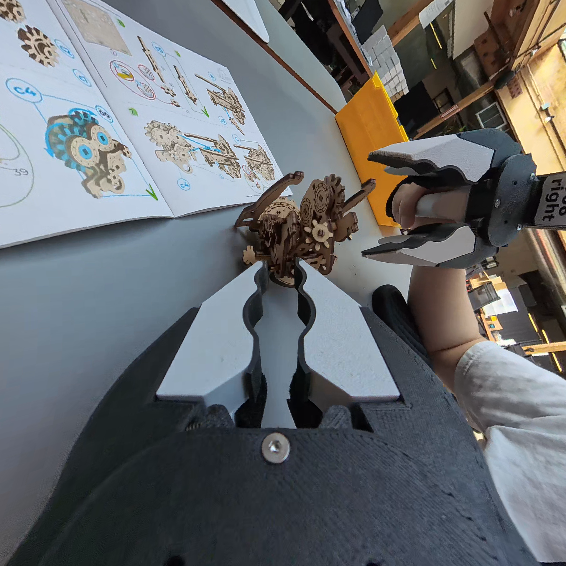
> What is the depth value of point <4, 300> in inches? Just the number.
3.2
> Tell me how far it is between point <364, 6> and the grey table at pixel <107, 306>. Give it in inches. Just the number.
168.2
> Depth estimate for the grey table at pixel <107, 306>, please. Give it in inches. Just the number.
4.0
> Relative to the camera, is point <364, 6> nearer than point <432, 322>? Reply YES or NO.
NO
> Depth of point <350, 295> from the viewer in inches? Just the number.
11.6
